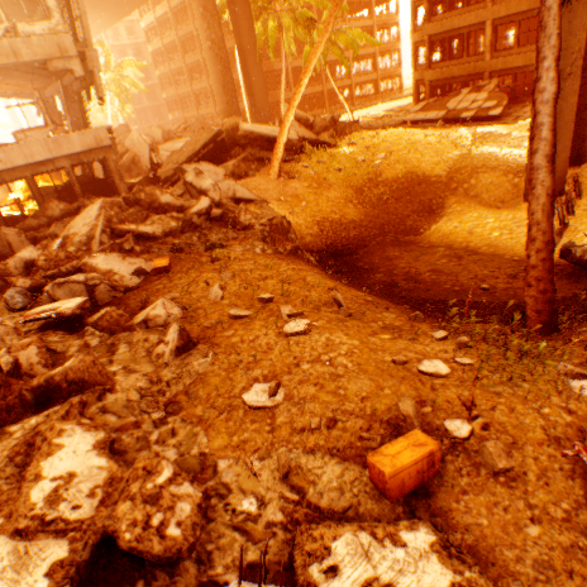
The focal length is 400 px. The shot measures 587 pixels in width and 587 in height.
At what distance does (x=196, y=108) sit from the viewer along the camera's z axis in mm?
57361

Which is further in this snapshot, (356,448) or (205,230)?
(205,230)

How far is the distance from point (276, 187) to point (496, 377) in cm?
1325

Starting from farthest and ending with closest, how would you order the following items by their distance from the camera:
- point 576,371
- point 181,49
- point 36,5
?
1. point 181,49
2. point 36,5
3. point 576,371

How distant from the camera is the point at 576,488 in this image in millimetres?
4025

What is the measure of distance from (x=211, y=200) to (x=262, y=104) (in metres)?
25.4

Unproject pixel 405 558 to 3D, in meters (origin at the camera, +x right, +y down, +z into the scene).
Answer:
(0.95, 2.26, 3.31)

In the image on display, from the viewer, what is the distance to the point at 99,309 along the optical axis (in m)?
8.95

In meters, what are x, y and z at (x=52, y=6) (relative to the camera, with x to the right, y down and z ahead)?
(-8.22, -9.72, 14.48)

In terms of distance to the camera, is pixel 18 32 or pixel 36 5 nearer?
pixel 18 32

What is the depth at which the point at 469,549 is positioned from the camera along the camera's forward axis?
12.1 feet

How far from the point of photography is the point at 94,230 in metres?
12.4

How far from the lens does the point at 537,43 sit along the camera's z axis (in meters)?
6.64

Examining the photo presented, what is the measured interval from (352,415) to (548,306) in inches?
167

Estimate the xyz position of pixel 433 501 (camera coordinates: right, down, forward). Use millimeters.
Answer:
(1473, 2200, 4131)

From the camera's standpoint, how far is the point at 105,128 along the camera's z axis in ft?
53.1

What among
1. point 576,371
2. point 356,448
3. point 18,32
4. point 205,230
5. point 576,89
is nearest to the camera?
point 356,448

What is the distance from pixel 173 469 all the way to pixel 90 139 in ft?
50.6

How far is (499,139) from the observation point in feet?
75.1

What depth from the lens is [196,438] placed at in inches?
209

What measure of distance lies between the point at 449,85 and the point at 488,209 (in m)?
18.9

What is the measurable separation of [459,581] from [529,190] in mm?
6131

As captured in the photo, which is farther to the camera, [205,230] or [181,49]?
[181,49]
